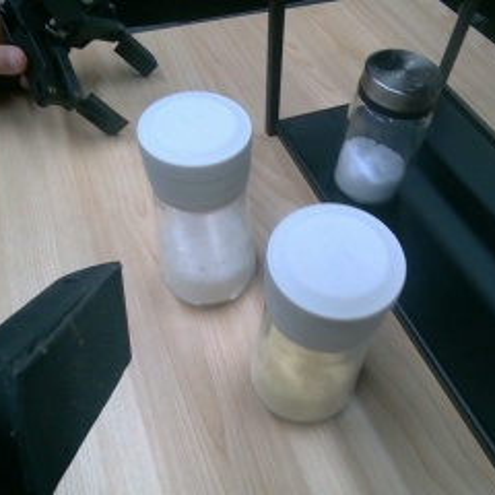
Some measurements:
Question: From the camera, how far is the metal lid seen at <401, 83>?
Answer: roughly 28.6 cm

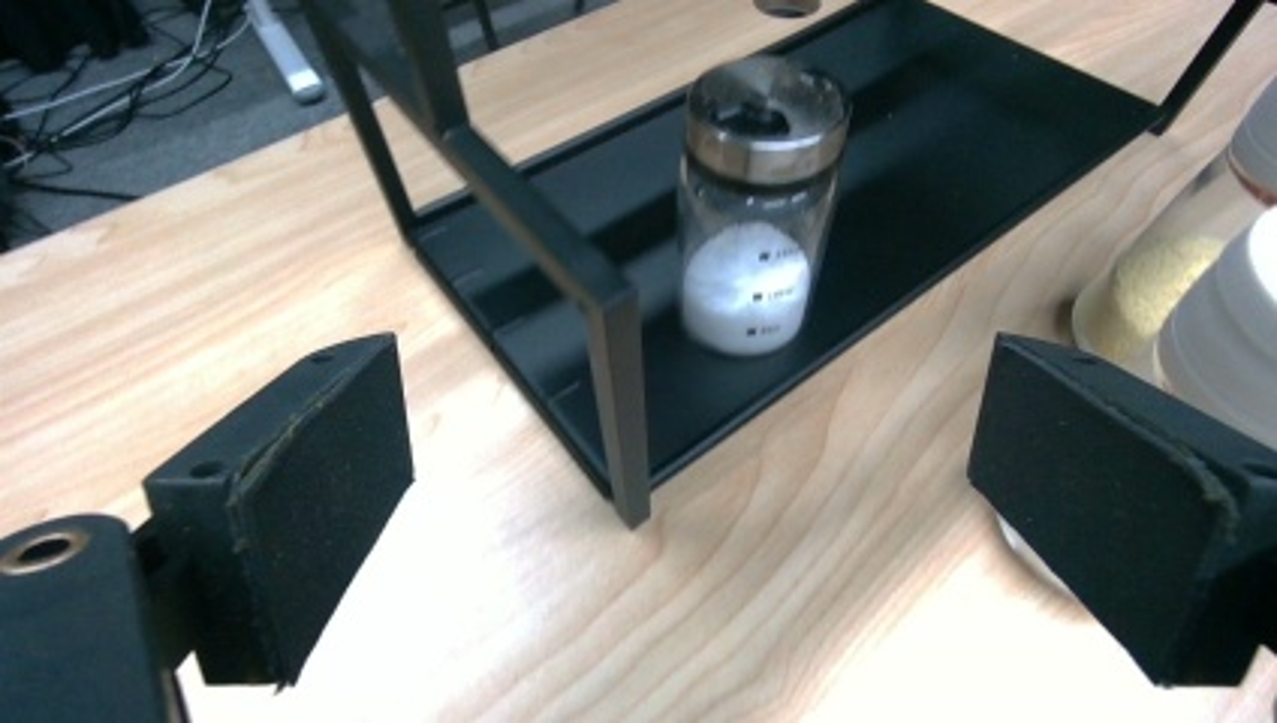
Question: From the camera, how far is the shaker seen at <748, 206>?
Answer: roughly 21.6 cm

